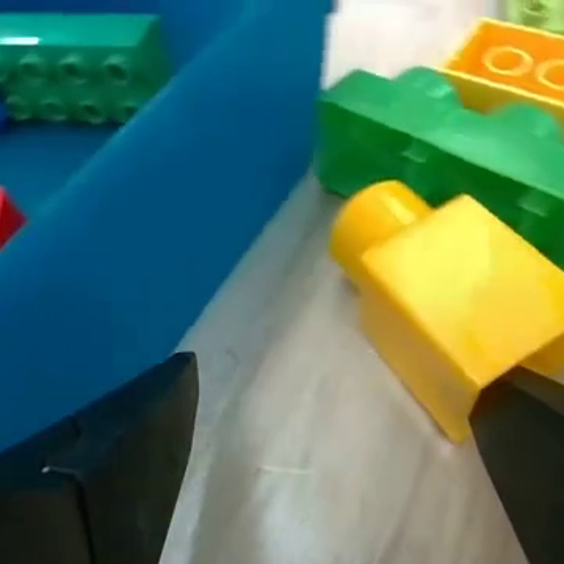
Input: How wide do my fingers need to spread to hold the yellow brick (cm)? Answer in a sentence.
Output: From the image, the width of the yellow brick is estimated at 4.2 cm.
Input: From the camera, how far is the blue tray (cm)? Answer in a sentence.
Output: Looking through the camera, the blue tray is about 10.8 cm away.
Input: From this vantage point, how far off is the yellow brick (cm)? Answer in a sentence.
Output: The yellow brick lies at roughly 9.9 cm from the camera.
